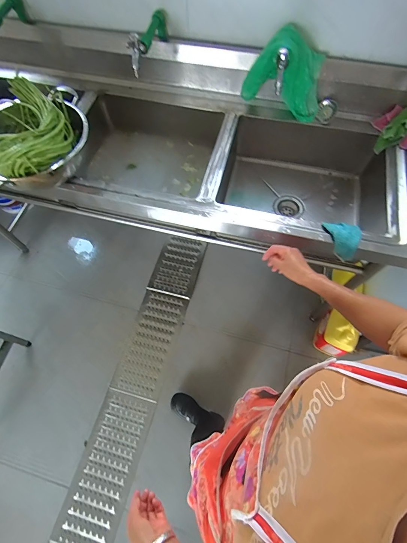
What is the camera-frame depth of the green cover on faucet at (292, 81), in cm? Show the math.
Edge pixels: (283, 26), (254, 97)
Physical size across the line of sight: about 22.8 cm
Apparent size = sqrt((283 - 254)^2 + (97 - 26)^2) = 77 px
Focal length: about 280 px
Depth = focal length * physical size / apparent size = 280 * 22.8 / 77 = 82.9 cm
